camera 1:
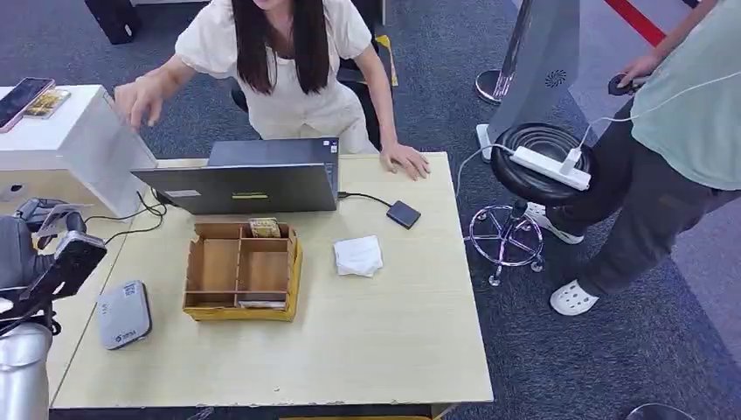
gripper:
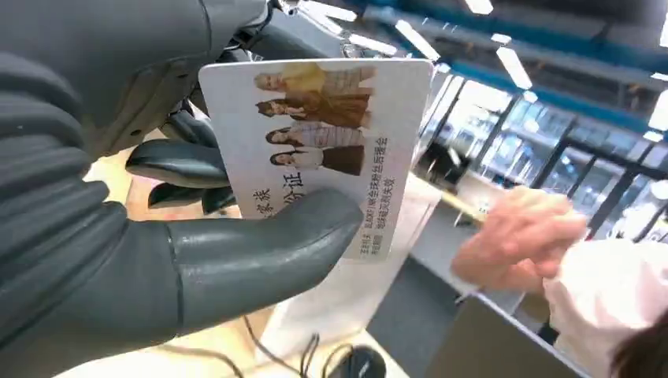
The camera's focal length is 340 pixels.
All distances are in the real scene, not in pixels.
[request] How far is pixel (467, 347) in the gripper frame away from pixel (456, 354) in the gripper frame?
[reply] 0.9 centimeters
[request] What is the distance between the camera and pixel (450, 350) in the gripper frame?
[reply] 21.1 centimeters
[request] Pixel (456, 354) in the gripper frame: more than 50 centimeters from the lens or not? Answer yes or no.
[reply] No
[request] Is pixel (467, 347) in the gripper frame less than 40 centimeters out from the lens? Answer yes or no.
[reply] Yes
